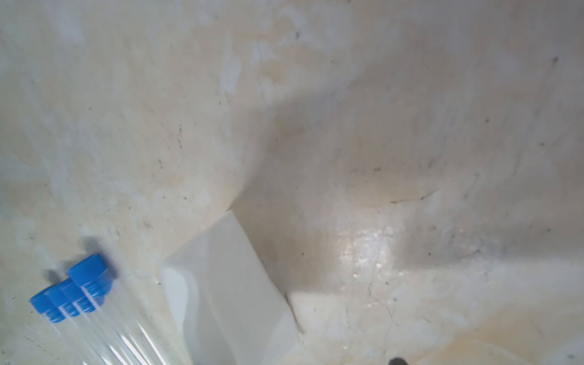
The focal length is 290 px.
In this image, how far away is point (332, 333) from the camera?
135mm

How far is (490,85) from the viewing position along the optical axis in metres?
0.083

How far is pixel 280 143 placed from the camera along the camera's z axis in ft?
0.362

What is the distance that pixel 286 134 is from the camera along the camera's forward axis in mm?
108

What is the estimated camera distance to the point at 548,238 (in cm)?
9.1

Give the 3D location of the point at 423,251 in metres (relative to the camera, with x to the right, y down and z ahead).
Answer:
(0.050, 0.025, 0.106)

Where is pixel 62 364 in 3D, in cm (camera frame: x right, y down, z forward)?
(-19.4, 14.4, 24.3)

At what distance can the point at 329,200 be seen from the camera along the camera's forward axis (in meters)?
0.112

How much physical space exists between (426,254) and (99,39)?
14.9 centimetres

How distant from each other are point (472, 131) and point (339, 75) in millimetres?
45

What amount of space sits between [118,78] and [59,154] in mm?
60

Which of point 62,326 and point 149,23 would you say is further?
point 62,326

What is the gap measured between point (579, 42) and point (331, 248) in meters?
0.094

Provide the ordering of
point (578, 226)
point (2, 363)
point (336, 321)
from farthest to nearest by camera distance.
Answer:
point (2, 363) → point (336, 321) → point (578, 226)

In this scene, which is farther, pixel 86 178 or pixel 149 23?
pixel 86 178

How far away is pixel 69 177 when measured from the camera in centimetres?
15.5

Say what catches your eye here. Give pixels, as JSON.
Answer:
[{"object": "white wipe", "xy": [225, 284]}]

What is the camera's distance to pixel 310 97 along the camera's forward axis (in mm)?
101
